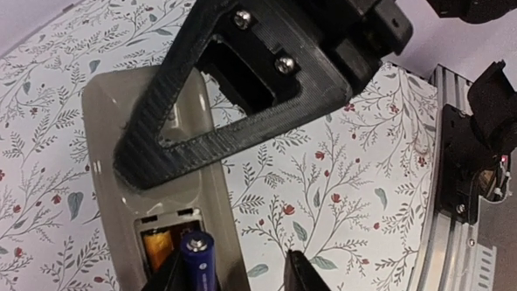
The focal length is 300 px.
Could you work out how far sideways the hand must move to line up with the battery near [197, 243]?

Left 1.2 cm

